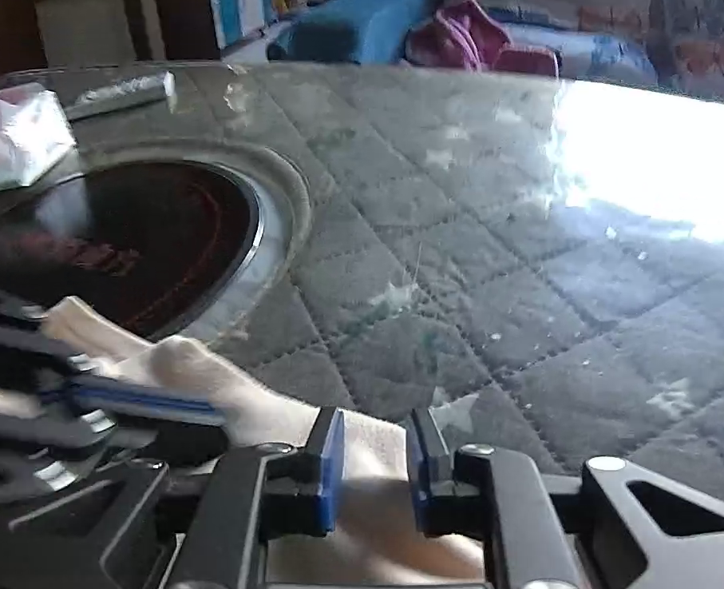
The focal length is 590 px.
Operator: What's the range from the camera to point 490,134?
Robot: 16.0in
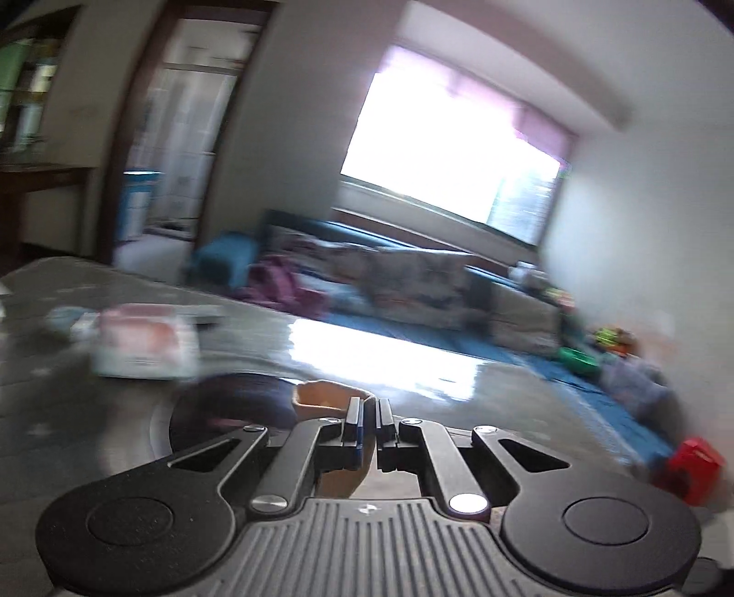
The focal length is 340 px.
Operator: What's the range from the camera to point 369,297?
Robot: 75.6in
